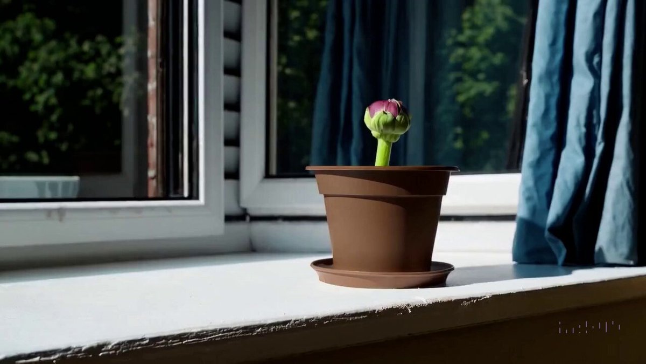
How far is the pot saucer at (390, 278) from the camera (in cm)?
71.1
